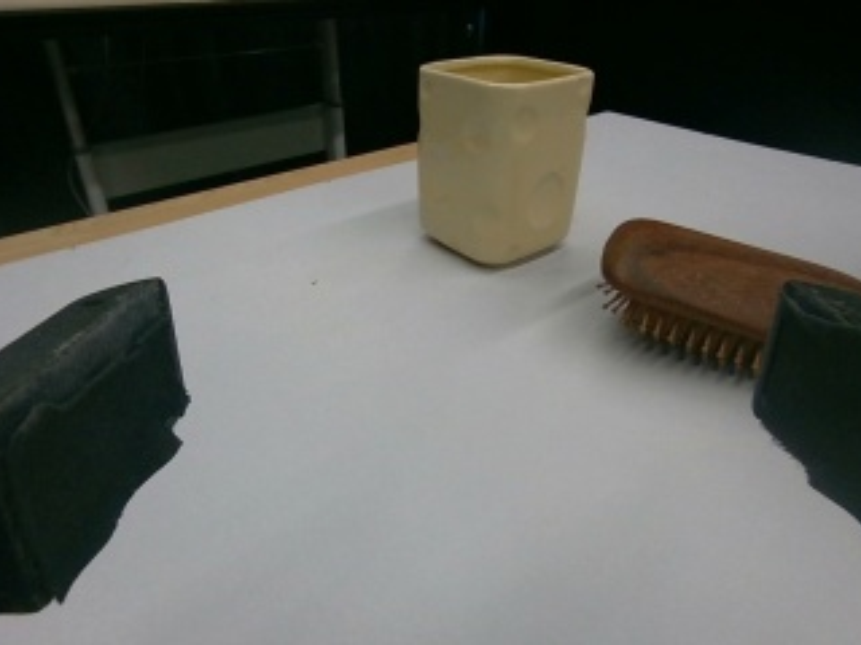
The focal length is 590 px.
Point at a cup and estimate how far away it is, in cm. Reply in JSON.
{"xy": [507, 154], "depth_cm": 31.9}
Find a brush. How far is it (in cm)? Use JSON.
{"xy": [719, 288], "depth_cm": 25.8}
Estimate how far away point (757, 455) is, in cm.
23.4
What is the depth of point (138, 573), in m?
0.185
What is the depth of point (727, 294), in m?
0.256
